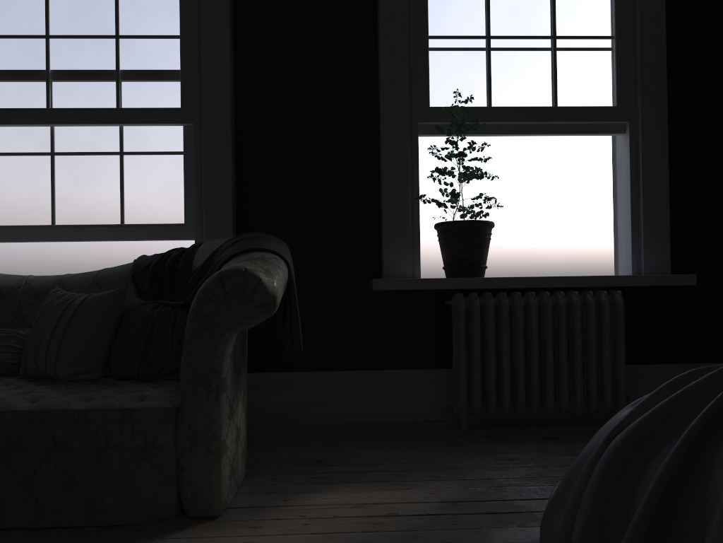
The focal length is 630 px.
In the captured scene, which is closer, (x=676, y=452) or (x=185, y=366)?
(x=676, y=452)

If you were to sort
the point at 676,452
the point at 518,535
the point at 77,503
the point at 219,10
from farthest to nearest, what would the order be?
the point at 219,10 → the point at 77,503 → the point at 518,535 → the point at 676,452

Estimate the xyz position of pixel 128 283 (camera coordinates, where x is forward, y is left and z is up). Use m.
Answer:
(3.31, 1.23, 0.00)

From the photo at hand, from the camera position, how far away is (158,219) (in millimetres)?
3968

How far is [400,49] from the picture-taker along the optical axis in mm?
3936

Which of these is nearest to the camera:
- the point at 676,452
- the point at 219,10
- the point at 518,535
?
the point at 676,452

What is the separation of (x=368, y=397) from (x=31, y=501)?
214 centimetres

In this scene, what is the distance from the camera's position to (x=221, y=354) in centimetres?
235

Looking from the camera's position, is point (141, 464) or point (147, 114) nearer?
point (141, 464)

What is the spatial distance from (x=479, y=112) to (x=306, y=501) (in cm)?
264

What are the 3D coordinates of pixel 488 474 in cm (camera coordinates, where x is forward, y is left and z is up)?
(285, -58, -87)

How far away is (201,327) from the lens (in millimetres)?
2345

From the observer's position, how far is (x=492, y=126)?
13.3ft

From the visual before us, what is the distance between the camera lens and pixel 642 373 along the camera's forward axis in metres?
4.10

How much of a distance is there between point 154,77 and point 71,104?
538mm

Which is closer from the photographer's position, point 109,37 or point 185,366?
point 185,366

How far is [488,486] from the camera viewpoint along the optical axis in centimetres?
267

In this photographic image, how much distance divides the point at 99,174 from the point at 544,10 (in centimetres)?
303

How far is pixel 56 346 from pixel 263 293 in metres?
1.18

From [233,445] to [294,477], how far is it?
45cm

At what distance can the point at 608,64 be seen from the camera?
159 inches

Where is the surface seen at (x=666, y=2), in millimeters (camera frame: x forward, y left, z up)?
(4155, -2022, 1866)

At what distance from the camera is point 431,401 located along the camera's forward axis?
403cm
